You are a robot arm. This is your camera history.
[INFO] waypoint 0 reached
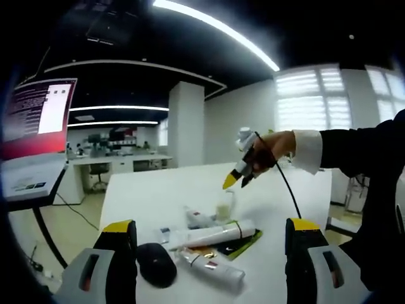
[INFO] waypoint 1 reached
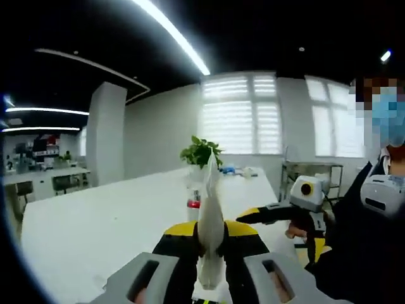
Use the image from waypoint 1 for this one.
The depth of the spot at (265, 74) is 219.9 centimeters.
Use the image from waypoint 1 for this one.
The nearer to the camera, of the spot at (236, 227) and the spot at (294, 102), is the spot at (236, 227).
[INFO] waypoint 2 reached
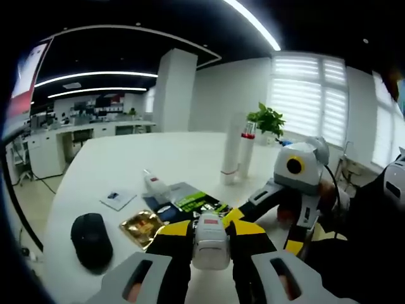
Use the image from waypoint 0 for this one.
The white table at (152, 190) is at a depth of 58.0 centimeters.
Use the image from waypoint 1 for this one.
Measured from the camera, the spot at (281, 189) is 216.7 centimeters away.
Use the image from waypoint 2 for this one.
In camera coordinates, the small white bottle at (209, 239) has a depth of 8.1 centimeters.
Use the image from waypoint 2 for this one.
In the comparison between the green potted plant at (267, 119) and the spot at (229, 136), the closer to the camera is the spot at (229, 136).
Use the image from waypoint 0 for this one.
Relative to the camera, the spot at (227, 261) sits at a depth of 19.2 centimeters.
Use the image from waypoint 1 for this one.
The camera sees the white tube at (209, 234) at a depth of 8.7 centimeters.
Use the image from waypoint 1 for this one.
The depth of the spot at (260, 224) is 38.4 centimeters.
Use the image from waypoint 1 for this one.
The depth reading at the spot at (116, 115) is 226.6 centimeters.
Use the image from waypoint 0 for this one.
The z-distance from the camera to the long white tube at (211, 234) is 24.7 centimeters.
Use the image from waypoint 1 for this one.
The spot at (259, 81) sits 226.0 centimeters from the camera.
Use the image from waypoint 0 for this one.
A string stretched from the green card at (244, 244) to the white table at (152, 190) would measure 48.7 centimeters.
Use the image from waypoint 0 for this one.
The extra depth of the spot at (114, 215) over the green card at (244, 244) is 8.1 centimeters.
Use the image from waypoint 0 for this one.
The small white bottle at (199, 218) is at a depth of 31.1 centimeters.
